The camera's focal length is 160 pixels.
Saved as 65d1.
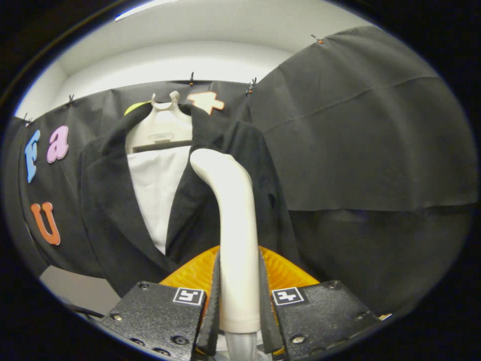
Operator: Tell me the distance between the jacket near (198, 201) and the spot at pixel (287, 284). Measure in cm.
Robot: 17.8 cm.
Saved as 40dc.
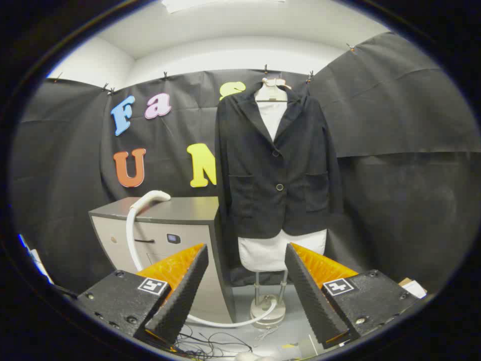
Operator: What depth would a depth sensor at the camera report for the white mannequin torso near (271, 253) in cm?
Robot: 50.8 cm.
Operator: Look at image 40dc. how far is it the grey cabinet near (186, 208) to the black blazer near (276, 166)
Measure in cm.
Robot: 35.4 cm.
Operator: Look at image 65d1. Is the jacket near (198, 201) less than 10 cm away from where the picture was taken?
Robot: No.
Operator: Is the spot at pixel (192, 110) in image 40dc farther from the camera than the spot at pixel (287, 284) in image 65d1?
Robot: Yes.
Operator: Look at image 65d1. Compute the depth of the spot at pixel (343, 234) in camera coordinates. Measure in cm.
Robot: 42.1 cm.
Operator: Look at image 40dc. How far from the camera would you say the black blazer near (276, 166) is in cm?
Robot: 52.4 cm.
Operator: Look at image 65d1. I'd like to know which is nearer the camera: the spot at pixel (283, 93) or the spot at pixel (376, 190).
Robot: The spot at pixel (376, 190).
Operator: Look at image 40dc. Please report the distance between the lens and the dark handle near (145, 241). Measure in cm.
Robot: 42.8 cm.
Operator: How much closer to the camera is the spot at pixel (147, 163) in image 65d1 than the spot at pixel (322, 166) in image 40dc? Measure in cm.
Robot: 27.8 cm.
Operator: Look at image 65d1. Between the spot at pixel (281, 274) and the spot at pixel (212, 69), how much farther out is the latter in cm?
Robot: 73.9 cm.
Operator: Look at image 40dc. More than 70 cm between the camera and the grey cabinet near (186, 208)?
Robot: No.
